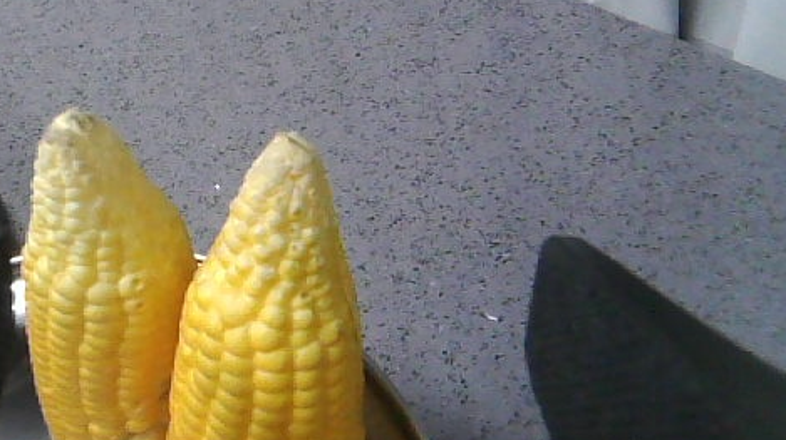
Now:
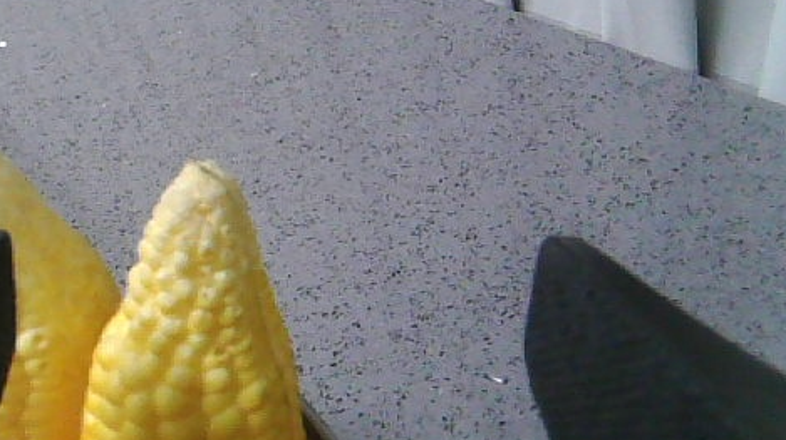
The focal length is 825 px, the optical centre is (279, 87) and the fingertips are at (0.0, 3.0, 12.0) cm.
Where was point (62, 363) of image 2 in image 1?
[155, 303]
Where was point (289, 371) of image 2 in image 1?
[356, 311]
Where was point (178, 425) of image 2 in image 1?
[270, 356]
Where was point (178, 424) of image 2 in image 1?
[270, 354]
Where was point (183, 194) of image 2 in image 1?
[276, 162]
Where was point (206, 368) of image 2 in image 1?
[294, 309]
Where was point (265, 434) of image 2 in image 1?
[340, 364]
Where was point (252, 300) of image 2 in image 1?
[330, 251]
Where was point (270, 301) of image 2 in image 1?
[341, 253]
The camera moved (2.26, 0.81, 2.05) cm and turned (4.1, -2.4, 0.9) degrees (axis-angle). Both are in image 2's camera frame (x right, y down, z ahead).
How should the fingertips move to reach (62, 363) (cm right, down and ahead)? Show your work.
In image 1: (155, 303)
Lens distortion: small
Corrected for the turn = (155, 303) rotated by (-4.1, 2.4, -0.9) degrees = (192, 368)
Parallax in x = 192 - 62 = 130 px
Pixels from centre = 192 - 279 = -87 px
Depth = (focal length * move right - pixels from centre * move ahead) / parallax = (825 * 2.26 - (-87) * 2.05) / 130 = (1864.5 - (-178.35)) / 130 = 2042.85 / 130 = 15.7 cm
Right of the camera = (x - centre x) * depth / focal length = (62 - 279) * 15.7 / 825 = -4.1 cm
Down from the camera = (y - centre y) * depth / focal length = (363 - 87) * 15.7 / 825 = 5.3 cm
Offset = (right, down, depth) - fingertips = (-4.1, 5.3, 15.7) - (0.0, 3.0, 12.0) = (-4.1, 2.3, 3.7) cm
Would the fingertips close on that exact spot? no
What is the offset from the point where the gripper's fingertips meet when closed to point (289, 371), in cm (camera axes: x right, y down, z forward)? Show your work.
In image 1: (356, 311)
Lens distortion: small
Corrected for the turn = (356, 311) rotated by (-4.1, 2.4, -0.9) degrees = (397, 375)
Parallax in x = 397 - 289 = 108 px
Pixels from centre = 397 - 279 = 118 px
Depth = (focal length * move right - pixels from centre * move ahead) / parallax = (825 * 2.26 - 118 * 2.05) / 108 = (1864.5 - 241.9) / 108 = 1622.6 / 108 = 15.0 cm
Right of the camera = (x - centre x) * depth / focal length = (289 - 279) * 15.0 / 825 = 0.2 cm
Down from the camera = (y - centre y) * depth / focal length = (371 - 87) * 15.0 / 825 = 5.2 cm
Offset = (right, down, depth) - fingertips = (0.2, 5.2, 15.0) - (0.0, 3.0, 12.0) = (0.2, 2.2, 3.0) cm
Would the fingertips close on that exact spot? no
